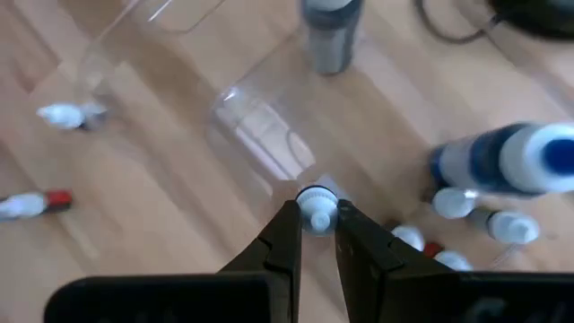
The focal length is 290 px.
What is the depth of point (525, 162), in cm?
12.1
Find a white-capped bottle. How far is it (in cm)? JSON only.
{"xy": [513, 161], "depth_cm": 12.6}
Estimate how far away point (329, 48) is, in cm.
17.6
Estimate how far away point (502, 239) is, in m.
0.18
